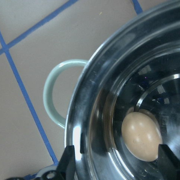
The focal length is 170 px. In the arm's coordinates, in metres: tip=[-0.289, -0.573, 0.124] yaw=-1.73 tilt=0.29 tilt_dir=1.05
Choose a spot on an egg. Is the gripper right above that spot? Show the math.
Egg: at (141, 136)
Spot straight below the gripper: (124, 137)
Gap right in the picture ≈ 0.021 m
Gap up in the picture ≈ 0.001 m
Picture right, in the arm's axes = (cos(yaw), sin(yaw)) = (cos(-1.73), sin(-1.73)) = (-0.159, -0.987)
Picture up, in the arm's axes = (-sin(yaw), cos(yaw)) = (0.987, -0.159)
Move = gap right × picture right + gap up × picture up = 0.021 × (-0.159, -0.987) + 0.001 × (0.987, -0.159) = (-0.002, -0.021) m
New position = tip + move = (-0.289, -0.573) + (-0.002, -0.021) = (-0.291, -0.594) m
Distance to move = √((-0.002)² + (-0.021)²) = 0.021 m
Lined up (within 0.02 m)? 0.021 ≥ 0.02, so no
